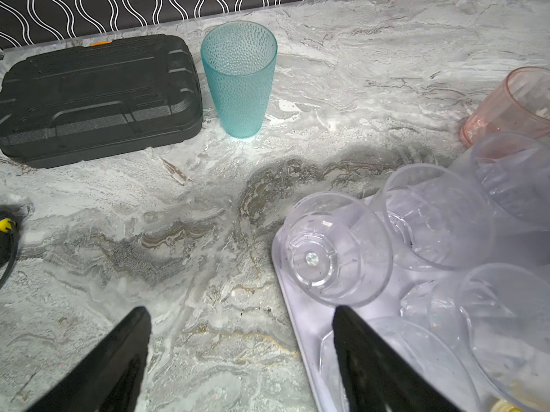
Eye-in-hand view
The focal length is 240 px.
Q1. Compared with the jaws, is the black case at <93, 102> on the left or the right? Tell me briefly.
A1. From what I can see, left.

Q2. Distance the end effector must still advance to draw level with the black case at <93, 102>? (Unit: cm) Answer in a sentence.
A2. The black case at <93, 102> is 23.7 cm ahead.

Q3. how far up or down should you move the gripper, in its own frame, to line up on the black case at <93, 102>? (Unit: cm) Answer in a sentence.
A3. The black case at <93, 102> is 3.9 cm up.

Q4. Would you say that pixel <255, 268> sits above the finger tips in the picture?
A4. Yes.

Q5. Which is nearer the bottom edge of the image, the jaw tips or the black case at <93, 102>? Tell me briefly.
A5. The jaw tips are closer to the bottom edge than the black case at <93, 102>.

